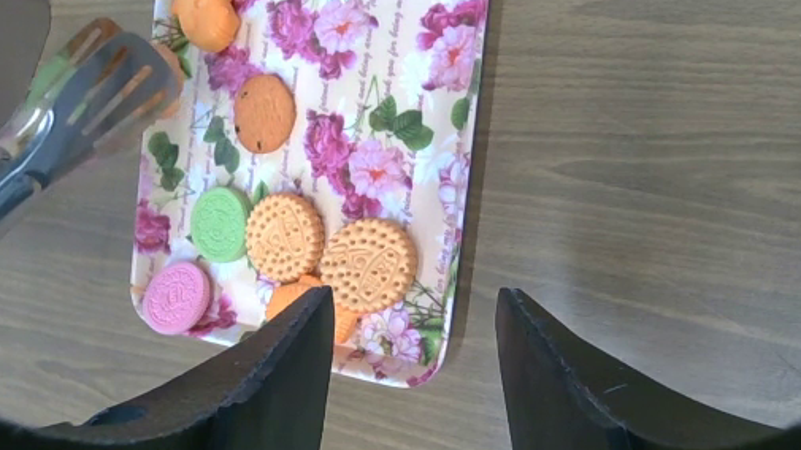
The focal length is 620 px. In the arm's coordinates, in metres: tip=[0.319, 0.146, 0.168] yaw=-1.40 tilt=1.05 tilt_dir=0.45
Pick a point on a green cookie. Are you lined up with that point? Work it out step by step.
Green cookie: at (221, 211)
Going straight down, the gripper lands at: (555, 311)
Gap right in the picture ≈ -0.186 m
Gap up in the picture ≈ 0.057 m
Picture right, in the arm's axes = (cos(yaw), sin(yaw)) = (cos(-1.40), sin(-1.40)) = (0.170, -0.985)
Picture up, in the arm's axes = (-sin(yaw), cos(yaw)) = (0.985, 0.170)
Move = gap right · picture right + gap up · picture up = -0.186 · (0.170, -0.985) + 0.057 · (0.985, 0.170) = (0.025, 0.193) m
Target = tip + move = (0.319, 0.146) + (0.025, 0.193) = (0.344, 0.339) m
Distance to move = √(0.025² + 0.193²) = 0.195 m
Lined up (within 0.02 m)? 0.195 ≥ 0.02, so no
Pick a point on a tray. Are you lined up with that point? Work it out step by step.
Tray: at (368, 21)
Going straight down, the gripper lands at: (555, 311)
Gap right in the picture ≈ -0.088 m
Gap up in the picture ≈ 0.149 m
Picture right, in the arm's axes = (cos(yaw), sin(yaw)) = (cos(-1.40), sin(-1.40)) = (0.170, -0.985)
Picture up, in the arm's axes = (-sin(yaw), cos(yaw)) = (0.985, 0.170)
Move = gap right · picture right + gap up · picture up = -0.088 · (0.170, -0.985) + 0.149 · (0.985, 0.170) = (0.132, 0.112) m
Target = tip + move = (0.319, 0.146) + (0.132, 0.112) = (0.451, 0.258) m
Distance to move = √(0.132² + 0.112²) = 0.173 m
Lined up (within 0.02 m)? 0.173 ≥ 0.02, so no
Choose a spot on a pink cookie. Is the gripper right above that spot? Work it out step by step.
Pink cookie: at (178, 293)
Going straight down, the gripper lands at: (555, 311)
Gap right in the picture ≈ -0.216 m
Gap up in the picture ≈ 0.011 m
Picture right, in the arm's axes = (cos(yaw), sin(yaw)) = (cos(-1.40), sin(-1.40)) = (0.170, -0.985)
Picture up, in the arm's axes = (-sin(yaw), cos(yaw)) = (0.985, 0.170)
Move = gap right · picture right + gap up · picture up = -0.216 · (0.170, -0.985) + 0.011 · (0.985, 0.170) = (-0.026, 0.215) m
Target = tip + move = (0.319, 0.146) + (-0.026, 0.215) = (0.293, 0.361) m
Distance to move = √((-0.026)² + 0.215²) = 0.217 m
Lined up (within 0.02 m)? 0.217 ≥ 0.02, so no
